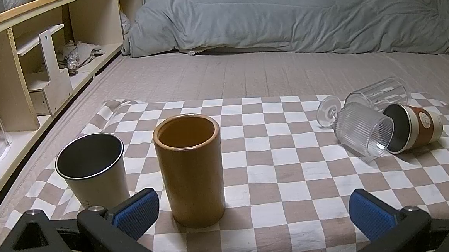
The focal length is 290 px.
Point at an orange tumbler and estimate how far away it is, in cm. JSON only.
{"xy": [190, 168], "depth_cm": 27.6}
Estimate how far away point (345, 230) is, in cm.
31.6
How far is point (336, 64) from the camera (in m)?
0.997
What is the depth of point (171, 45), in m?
1.058
